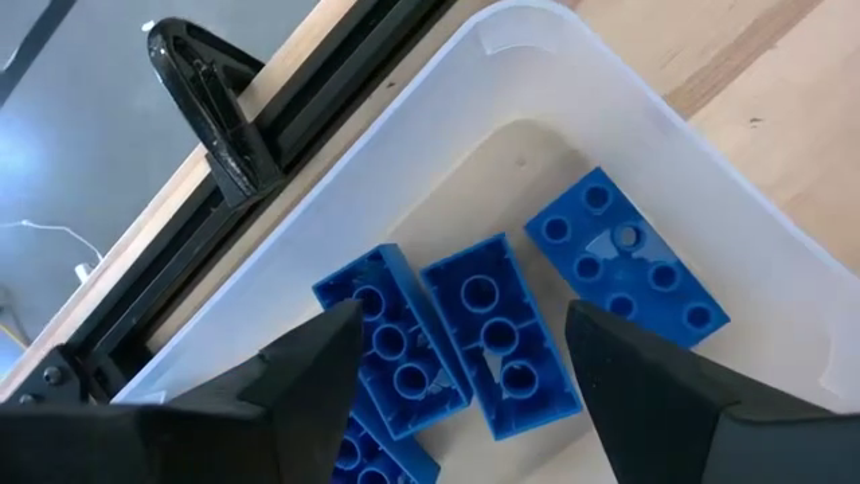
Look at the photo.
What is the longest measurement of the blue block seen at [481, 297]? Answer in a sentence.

From one end to the other, the blue block seen at [481, 297] is roughly 6.3 centimeters.

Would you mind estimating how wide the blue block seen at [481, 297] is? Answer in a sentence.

To grasp the blue block seen at [481, 297], the gripper must open about 3.1 centimeters.

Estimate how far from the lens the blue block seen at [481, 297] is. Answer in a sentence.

Relative to the camera, the blue block seen at [481, 297] sits at a depth of 15.4 centimeters.

